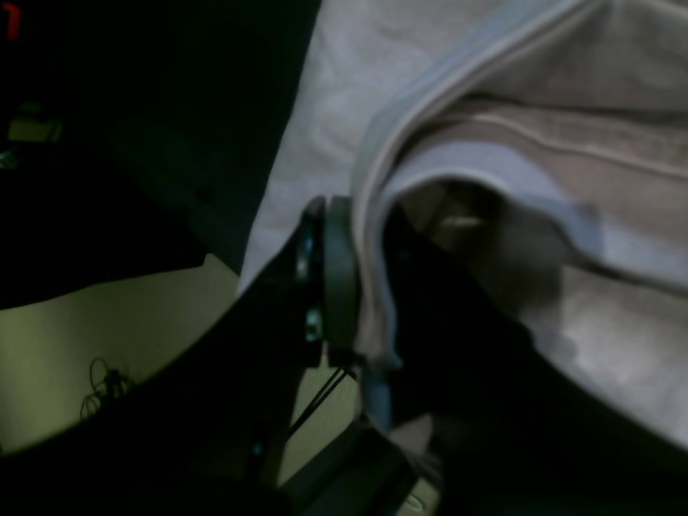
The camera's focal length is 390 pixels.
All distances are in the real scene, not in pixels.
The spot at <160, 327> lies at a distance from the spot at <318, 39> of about 154.1 cm.
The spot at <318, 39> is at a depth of 17.4 cm.
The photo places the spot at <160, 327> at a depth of 151.1 cm.
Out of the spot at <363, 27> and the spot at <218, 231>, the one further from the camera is the spot at <218, 231>.
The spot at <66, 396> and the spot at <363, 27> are 259.3 cm apart.
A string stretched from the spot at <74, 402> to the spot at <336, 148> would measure 248.9 cm.
